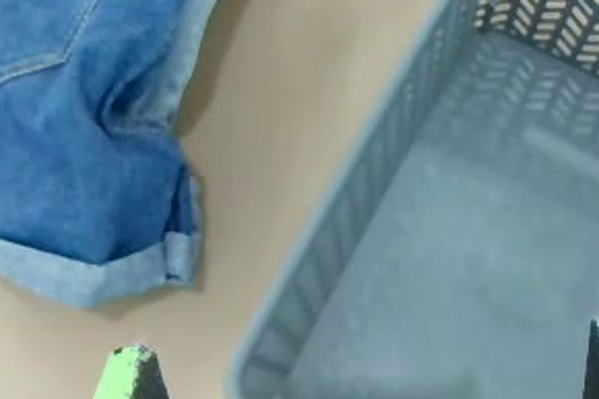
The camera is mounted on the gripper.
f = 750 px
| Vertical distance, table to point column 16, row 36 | 103 mm. |
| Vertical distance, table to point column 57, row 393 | 0 mm. |
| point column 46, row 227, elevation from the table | 83 mm. |
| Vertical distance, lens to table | 436 mm. |
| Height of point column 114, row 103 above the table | 94 mm. |
